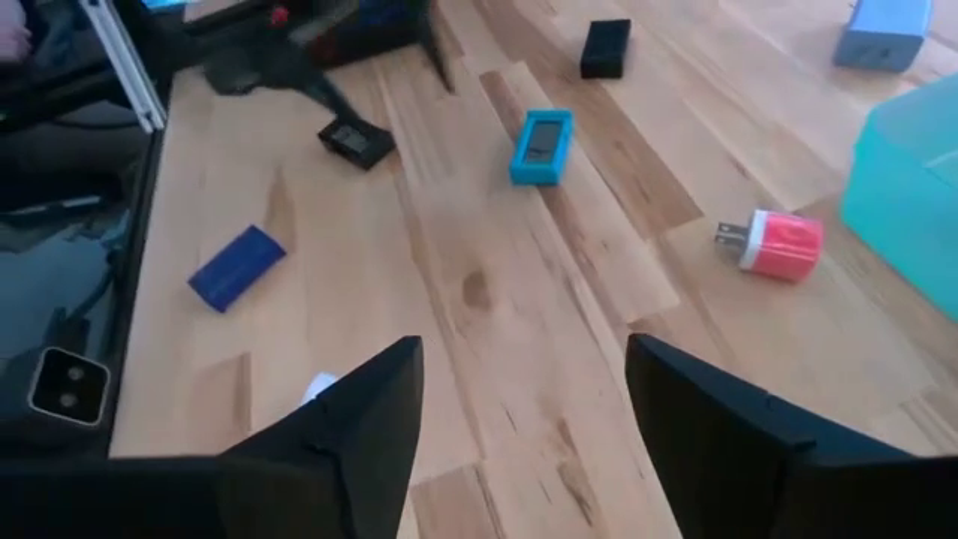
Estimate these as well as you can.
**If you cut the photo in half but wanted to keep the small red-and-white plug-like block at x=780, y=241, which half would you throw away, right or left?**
left

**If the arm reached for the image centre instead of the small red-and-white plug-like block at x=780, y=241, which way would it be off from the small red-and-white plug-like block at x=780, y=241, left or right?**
left

